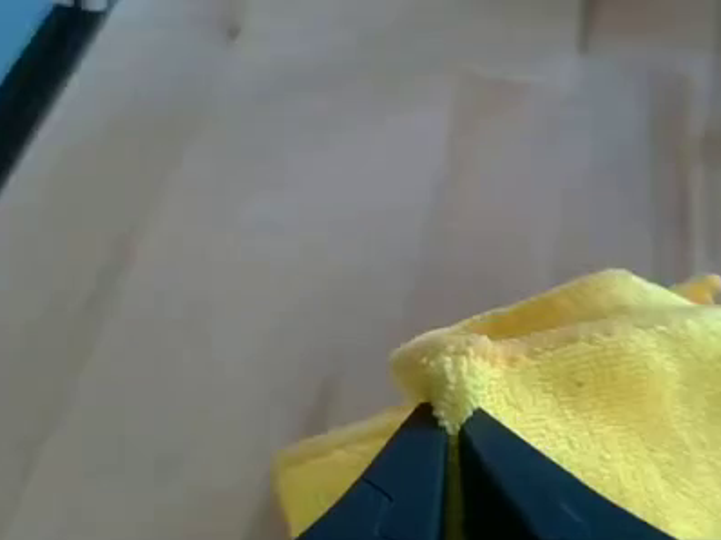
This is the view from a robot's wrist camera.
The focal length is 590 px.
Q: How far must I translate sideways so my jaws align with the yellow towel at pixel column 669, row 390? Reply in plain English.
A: Best guess: 51 mm right.
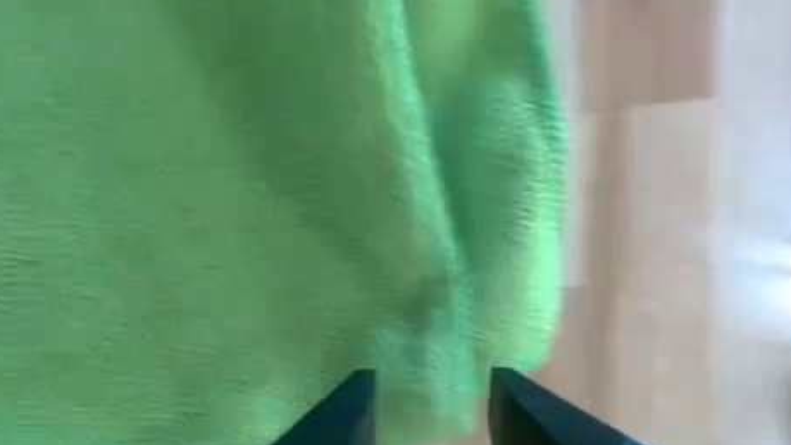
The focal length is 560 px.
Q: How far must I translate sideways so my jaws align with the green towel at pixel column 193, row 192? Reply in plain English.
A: Best guess: 55 mm left.
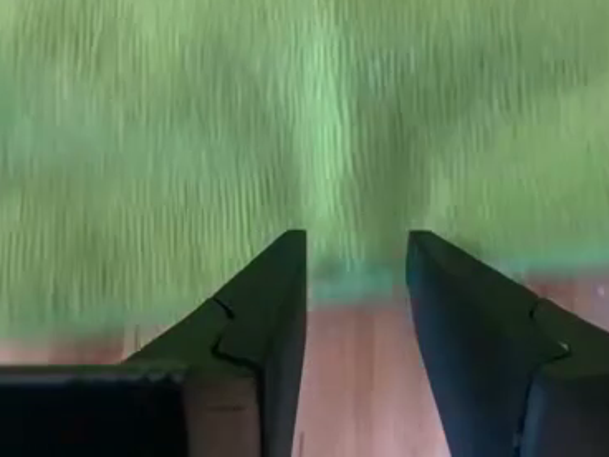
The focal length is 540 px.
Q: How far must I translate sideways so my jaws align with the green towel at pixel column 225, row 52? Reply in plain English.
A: Best guess: 30 mm left.
